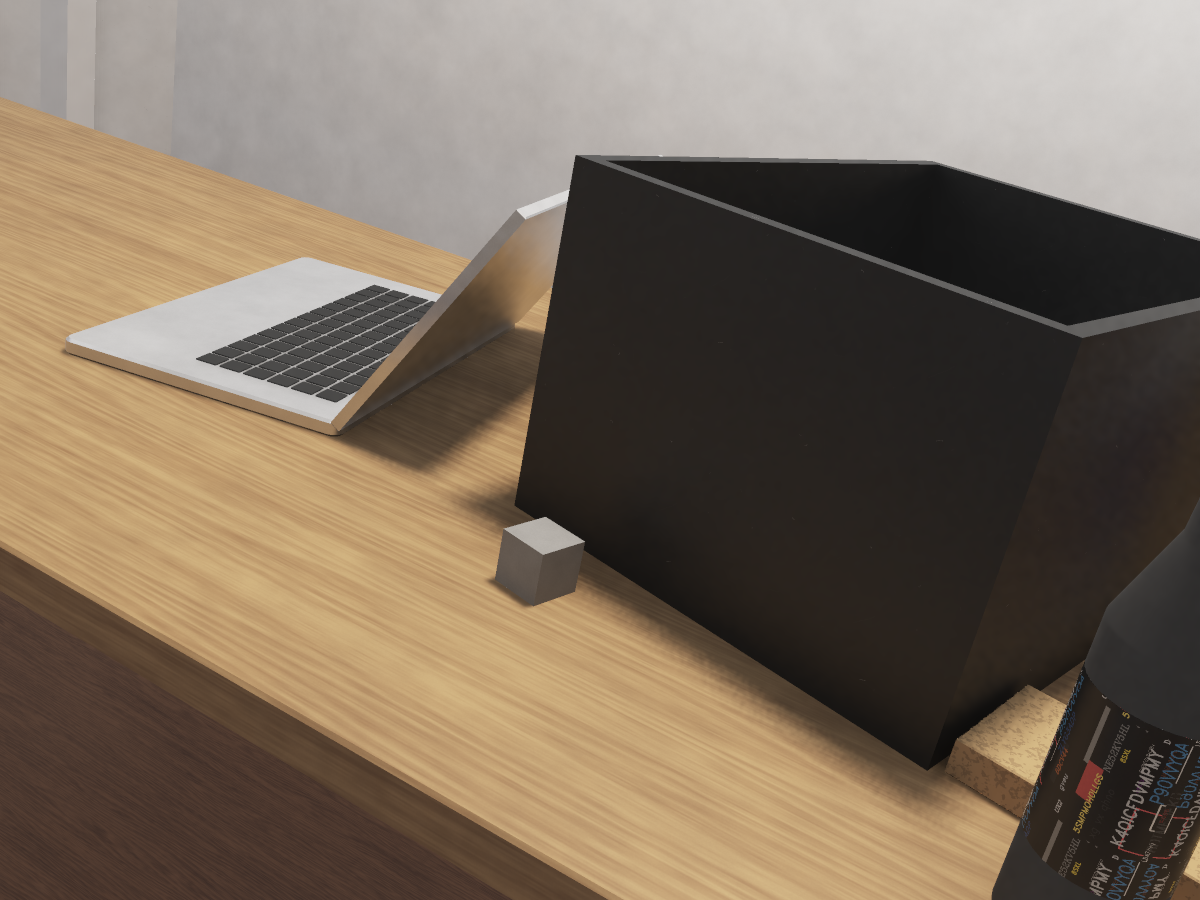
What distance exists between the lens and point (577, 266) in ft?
2.229

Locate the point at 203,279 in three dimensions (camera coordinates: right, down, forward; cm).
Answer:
(-34.5, -14.8, 104.3)

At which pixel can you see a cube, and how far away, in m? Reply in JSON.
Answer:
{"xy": [539, 560], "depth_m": 0.635}

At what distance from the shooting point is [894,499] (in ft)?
1.841

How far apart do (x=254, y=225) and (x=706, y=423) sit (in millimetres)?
758

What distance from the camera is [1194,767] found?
425mm

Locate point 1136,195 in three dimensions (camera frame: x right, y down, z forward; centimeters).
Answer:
(56.2, -26.7, 125.6)

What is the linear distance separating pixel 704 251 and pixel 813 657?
214 millimetres

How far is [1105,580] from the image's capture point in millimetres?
665

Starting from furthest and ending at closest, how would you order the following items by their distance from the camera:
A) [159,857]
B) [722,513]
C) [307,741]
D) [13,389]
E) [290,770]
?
[290,770] > [159,857] > [13,389] > [722,513] > [307,741]

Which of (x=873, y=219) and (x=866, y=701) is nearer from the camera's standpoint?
(x=866, y=701)

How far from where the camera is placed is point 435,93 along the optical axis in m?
1.659

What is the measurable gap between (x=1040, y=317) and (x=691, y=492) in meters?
0.211

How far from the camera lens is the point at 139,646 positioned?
568mm

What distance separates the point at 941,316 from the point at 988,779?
217mm

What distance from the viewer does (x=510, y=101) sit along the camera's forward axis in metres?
1.603

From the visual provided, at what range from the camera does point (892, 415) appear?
0.555m

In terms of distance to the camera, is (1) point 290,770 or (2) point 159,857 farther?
(1) point 290,770
